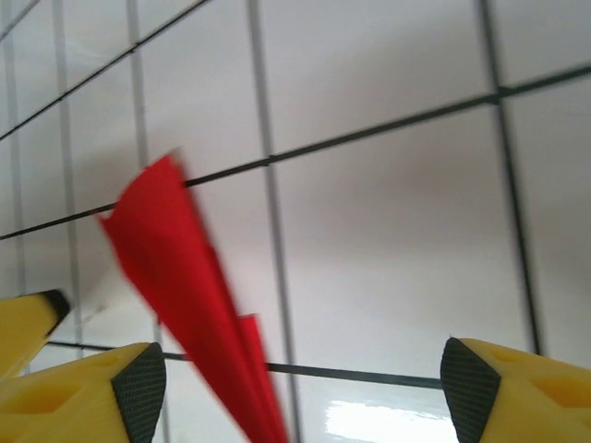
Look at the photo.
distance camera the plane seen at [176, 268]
21.1 cm
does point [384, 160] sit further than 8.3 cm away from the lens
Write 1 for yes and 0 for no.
1
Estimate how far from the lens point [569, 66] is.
11.4 cm
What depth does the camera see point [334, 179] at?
15.9 cm
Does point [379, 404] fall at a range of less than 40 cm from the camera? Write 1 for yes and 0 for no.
1
